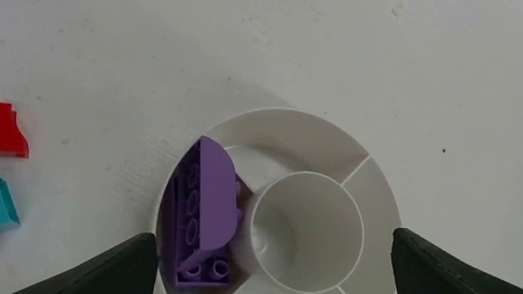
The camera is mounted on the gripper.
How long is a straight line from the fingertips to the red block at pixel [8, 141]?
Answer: 21.0 cm
